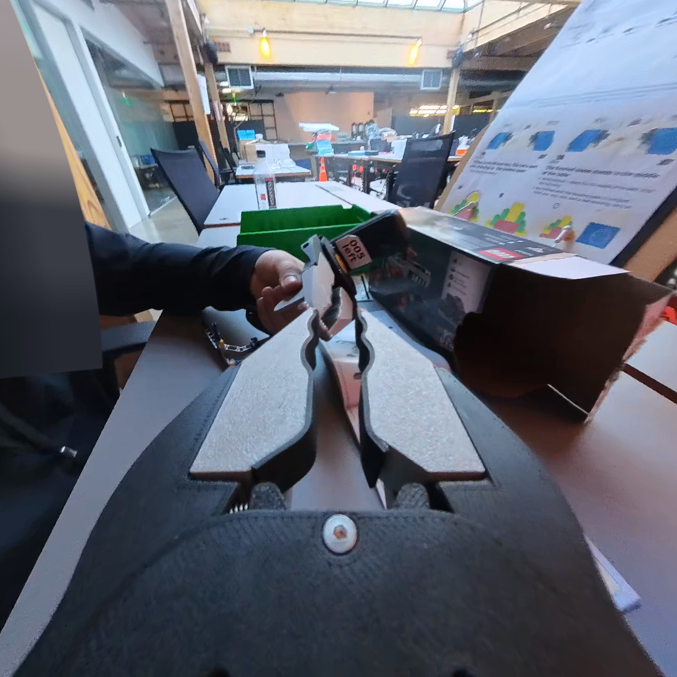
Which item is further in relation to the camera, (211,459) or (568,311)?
(568,311)

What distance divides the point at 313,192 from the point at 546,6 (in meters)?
6.932

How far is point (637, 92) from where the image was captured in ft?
1.021

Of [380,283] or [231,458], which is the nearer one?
[231,458]

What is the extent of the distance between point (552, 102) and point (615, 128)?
0.113 m

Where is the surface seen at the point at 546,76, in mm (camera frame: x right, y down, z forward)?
(299, -377, 409)

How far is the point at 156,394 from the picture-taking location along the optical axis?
0.328 m

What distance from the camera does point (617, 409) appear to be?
0.965 feet

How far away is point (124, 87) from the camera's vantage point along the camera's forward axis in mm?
4680

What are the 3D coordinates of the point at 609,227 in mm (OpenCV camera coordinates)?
(289, -119, 303)

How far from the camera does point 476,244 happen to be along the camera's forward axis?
301mm

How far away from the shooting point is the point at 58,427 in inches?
12.37

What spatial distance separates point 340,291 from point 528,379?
9.02 inches

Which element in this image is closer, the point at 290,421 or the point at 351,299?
the point at 290,421

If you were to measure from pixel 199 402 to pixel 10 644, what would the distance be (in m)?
0.233

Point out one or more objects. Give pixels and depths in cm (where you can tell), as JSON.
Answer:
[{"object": "poster board", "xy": [586, 128], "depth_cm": 34.3}, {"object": "dark set box", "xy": [494, 300]}, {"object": "green bin", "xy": [293, 227]}, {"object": "partial build", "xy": [234, 346], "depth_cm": 38.1}]

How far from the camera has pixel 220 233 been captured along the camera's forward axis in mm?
893

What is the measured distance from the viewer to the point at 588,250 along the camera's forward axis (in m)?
0.316
